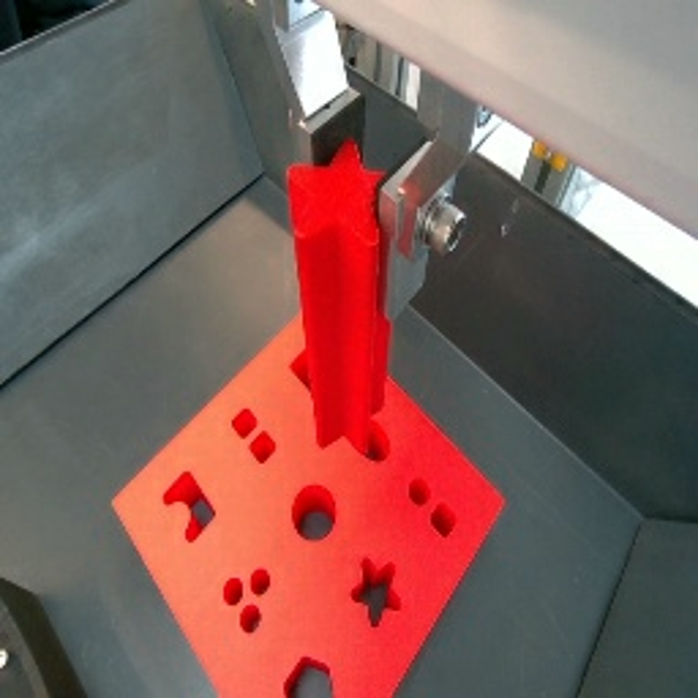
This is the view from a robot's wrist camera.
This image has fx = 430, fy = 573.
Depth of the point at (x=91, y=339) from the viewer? Approximately 471 millimetres
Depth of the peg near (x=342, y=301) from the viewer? Approximately 139 millimetres
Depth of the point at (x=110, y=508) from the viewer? Approximately 390 millimetres
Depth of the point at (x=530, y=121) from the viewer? Approximately 70 millimetres
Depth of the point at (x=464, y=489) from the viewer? Approximately 359 millimetres
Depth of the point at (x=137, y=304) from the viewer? Approximately 495 millimetres
